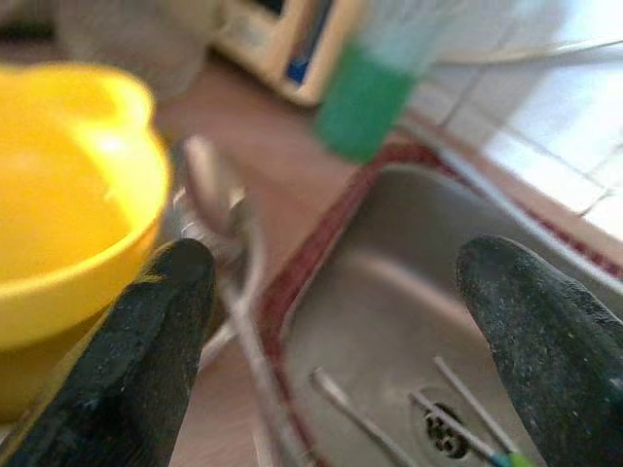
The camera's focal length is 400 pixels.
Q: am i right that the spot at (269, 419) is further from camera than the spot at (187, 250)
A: yes
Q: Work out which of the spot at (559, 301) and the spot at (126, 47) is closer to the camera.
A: the spot at (559, 301)
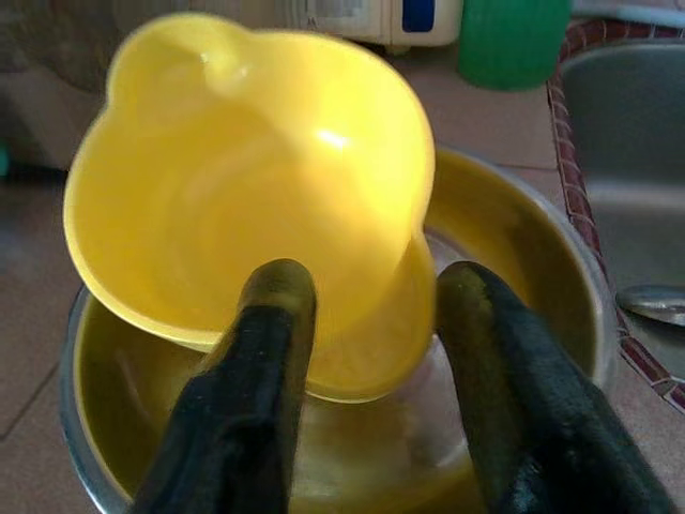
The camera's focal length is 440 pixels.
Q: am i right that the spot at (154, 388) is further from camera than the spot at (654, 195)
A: no
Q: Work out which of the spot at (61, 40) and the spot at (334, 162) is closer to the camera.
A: the spot at (334, 162)
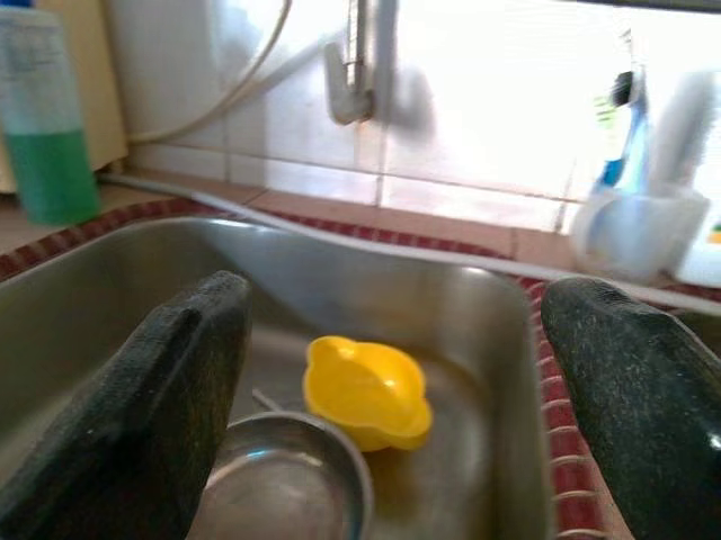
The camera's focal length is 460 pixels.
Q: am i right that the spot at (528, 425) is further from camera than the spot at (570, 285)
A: yes
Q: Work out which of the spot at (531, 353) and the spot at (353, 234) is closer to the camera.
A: the spot at (531, 353)
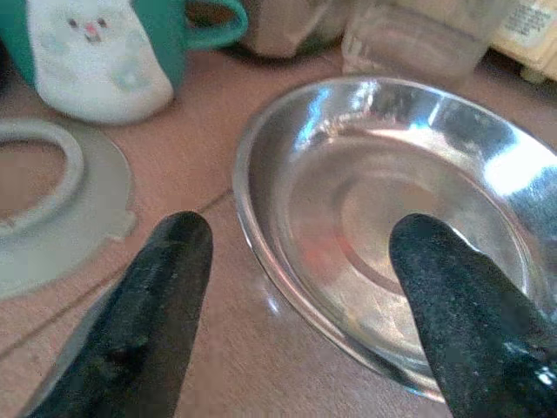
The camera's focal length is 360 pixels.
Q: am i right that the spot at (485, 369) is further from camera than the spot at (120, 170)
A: no
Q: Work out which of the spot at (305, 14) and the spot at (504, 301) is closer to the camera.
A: the spot at (504, 301)
